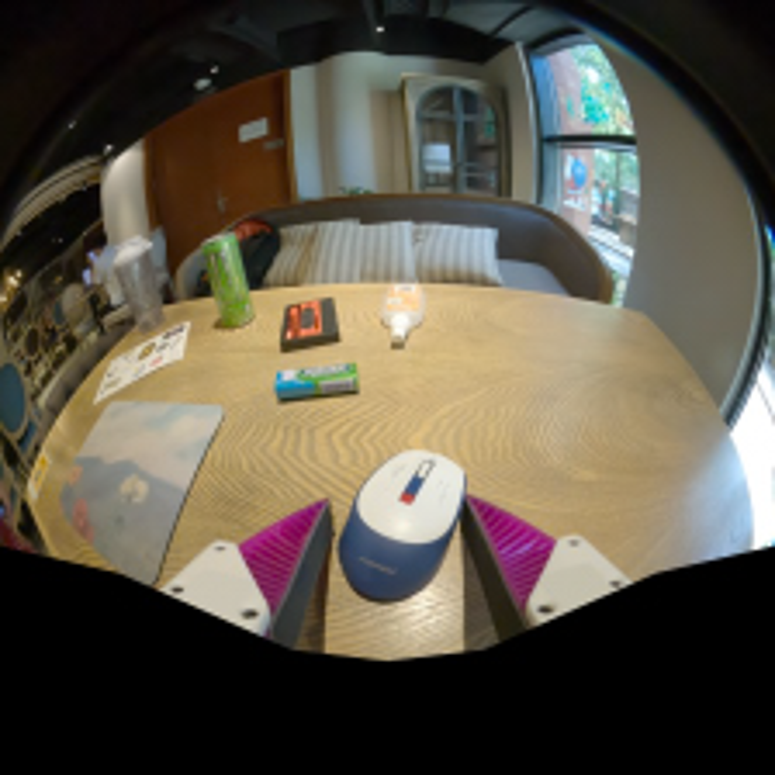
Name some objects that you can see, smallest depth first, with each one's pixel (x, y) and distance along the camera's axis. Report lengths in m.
1. green can: [226, 271], 0.379 m
2. clear plastic bottle: [403, 309], 0.389 m
3. black and red cassette: [306, 323], 0.390 m
4. white sticker sheet: [167, 347], 0.421 m
5. striped pillow: [444, 254], 1.069 m
6. striped pillow: [375, 250], 1.118 m
7. gray sofa: [538, 250], 1.159 m
8. striped pillow: [288, 264], 1.219 m

